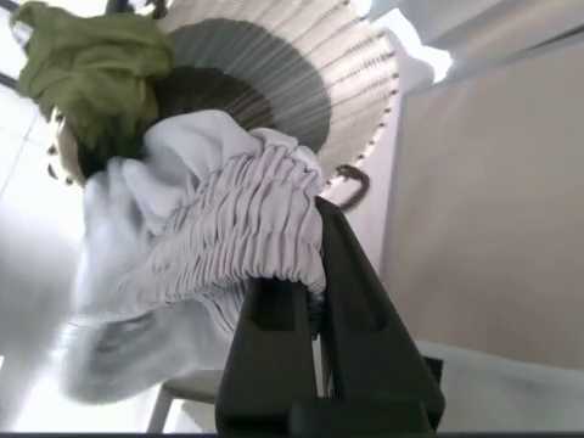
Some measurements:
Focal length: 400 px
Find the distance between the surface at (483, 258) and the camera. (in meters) Looks like 0.977 meters.
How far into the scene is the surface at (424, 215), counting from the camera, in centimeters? 113.8 centimeters.
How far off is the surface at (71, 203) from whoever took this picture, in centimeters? It's about 76.2 centimeters away.
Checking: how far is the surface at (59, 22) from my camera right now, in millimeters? Maybe 338 millimeters.
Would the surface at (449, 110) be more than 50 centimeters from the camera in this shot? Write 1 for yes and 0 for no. 1
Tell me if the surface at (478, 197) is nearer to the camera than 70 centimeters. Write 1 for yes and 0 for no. 0
